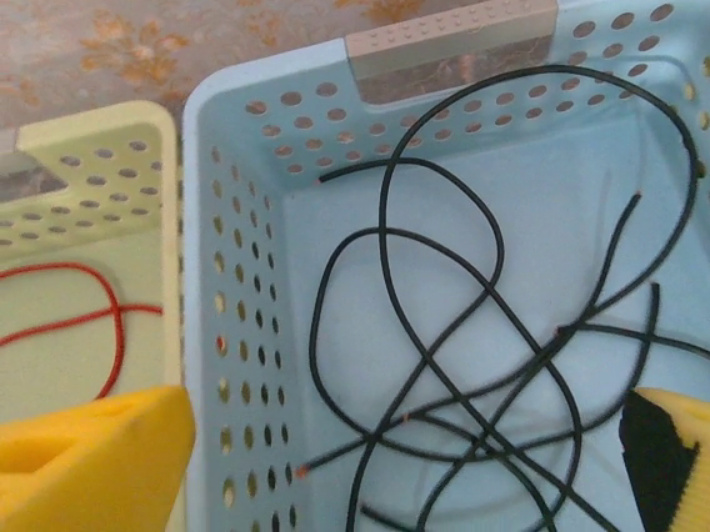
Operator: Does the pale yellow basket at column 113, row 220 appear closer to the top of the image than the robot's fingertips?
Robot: yes
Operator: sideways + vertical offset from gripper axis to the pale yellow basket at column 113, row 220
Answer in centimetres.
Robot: 14.4 left / 2.8 down
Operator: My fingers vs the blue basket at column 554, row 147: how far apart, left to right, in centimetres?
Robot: 7.6 right
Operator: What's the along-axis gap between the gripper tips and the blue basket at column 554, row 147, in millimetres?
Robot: 170
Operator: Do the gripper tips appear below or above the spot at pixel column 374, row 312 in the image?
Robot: below
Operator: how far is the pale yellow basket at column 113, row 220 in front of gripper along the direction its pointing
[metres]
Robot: 0.151
